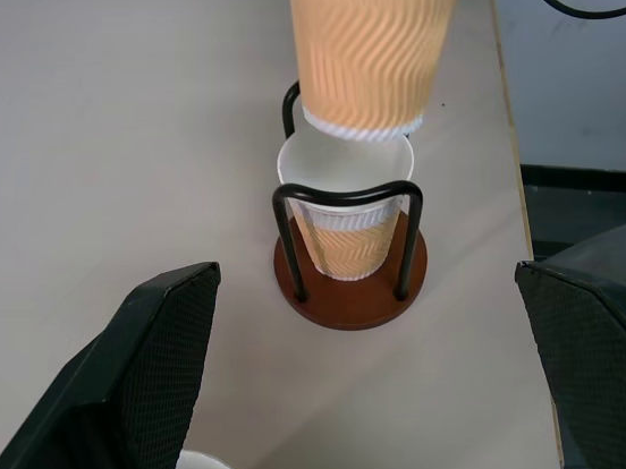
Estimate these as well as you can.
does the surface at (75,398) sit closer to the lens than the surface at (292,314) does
yes

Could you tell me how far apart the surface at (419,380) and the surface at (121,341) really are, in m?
about 0.226 metres

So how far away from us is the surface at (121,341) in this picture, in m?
about 0.066 metres

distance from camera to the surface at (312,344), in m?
about 0.278 metres

